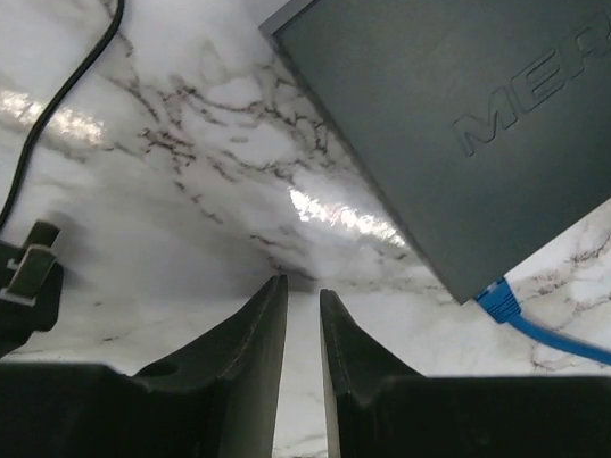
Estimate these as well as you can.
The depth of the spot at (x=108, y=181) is 124 millimetres.
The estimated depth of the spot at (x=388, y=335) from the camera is 174 millimetres.
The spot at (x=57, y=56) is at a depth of 109 millimetres.
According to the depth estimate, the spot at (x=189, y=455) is 53 millimetres from the camera.
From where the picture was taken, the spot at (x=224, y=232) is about 139 millimetres away.
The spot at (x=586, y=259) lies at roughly 181 millimetres from the camera.
